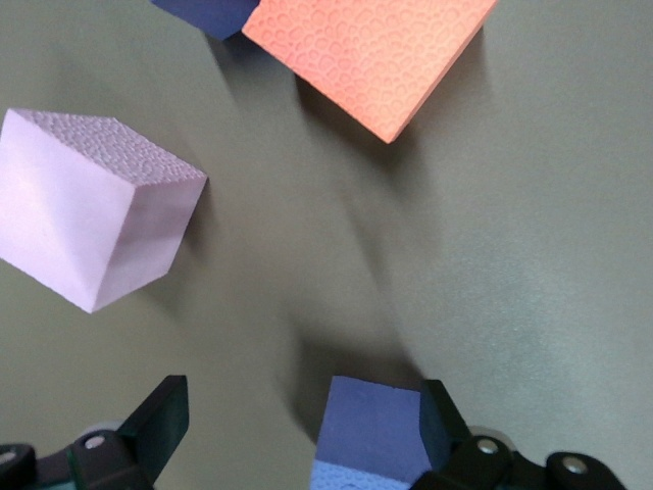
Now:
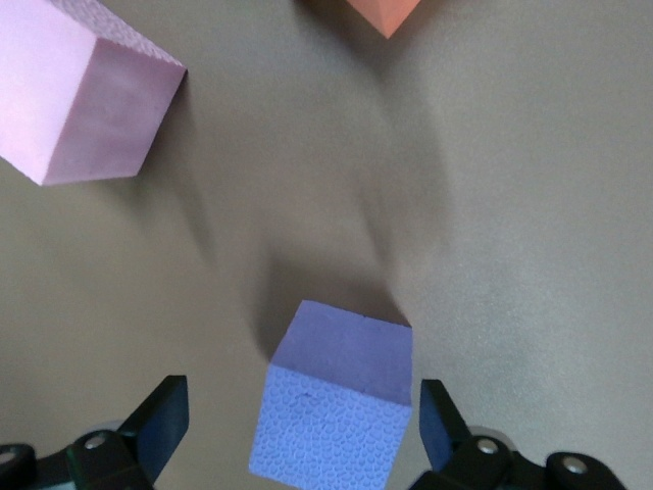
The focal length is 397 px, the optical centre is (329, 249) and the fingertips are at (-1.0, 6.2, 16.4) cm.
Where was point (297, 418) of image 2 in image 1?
out of view
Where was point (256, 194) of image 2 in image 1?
[281, 283]
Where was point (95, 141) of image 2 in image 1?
[134, 261]
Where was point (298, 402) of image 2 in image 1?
out of view
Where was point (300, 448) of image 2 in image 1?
out of view
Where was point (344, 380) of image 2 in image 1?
[384, 468]
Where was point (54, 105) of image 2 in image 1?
[99, 246]
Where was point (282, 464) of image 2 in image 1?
out of view
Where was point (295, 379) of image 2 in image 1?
[339, 472]
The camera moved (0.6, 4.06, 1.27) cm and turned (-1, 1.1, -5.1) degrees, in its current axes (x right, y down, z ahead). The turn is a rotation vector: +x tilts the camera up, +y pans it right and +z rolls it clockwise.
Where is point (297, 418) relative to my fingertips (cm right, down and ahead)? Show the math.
Same point in image 1: out of view, so can't triangulate
Estimated depth ≈ 16.1 cm
Right of the camera = (x − centre x) × depth ÷ focal length = (297 − 329) × 16.1 ÷ 397 = -1.3 cm
Down from the camera = (y − centre y) × depth ÷ focal length = (418 − 249) × 16.1 ÷ 397 = 6.9 cm
Offset = (right, down, depth) − fingertips = (-1.3, 6.9, 16.1) − (-1.0, 6.2, 16.4) = (-0.3, 0.7, -0.3) cm
Is that point where the fingertips would close? yes
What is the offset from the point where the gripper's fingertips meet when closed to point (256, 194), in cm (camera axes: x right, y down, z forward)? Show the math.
Same point in image 1: (281, 283)
Lens distortion: small
Corrected for the turn = (281, 283) rotated by (1, -1.1, 5.1) degrees = (271, 271)
Disparity in y = 271 − 194 = 77 px
Pixels from centre = 271 − 249 = 22 px
Depth = (focal length × move down − pixels from centre × move ahead) ÷ disparity = (397 × 4.06 − 22 × 1.27) ÷ 77 = (1611.82 − 27.94) ÷ 77 = 1583.88 ÷ 77 = 20.6 cm
Right of the camera = (x − centre x) × depth ÷ focal length = (256 − 329) × 20.6 ÷ 397 = -3.8 cm
Down from the camera = (y − centre y) × depth ÷ focal length = (194 − 249) × 20.6 ÷ 397 = -2.9 cm
Offset = (right, down, depth) − fingertips = (-3.8, -2.9, 20.6) − (-1.0, 6.2, 16.4) = (-2.8, -9.1, 4.2) cm
Is that point where the fingertips would close? no
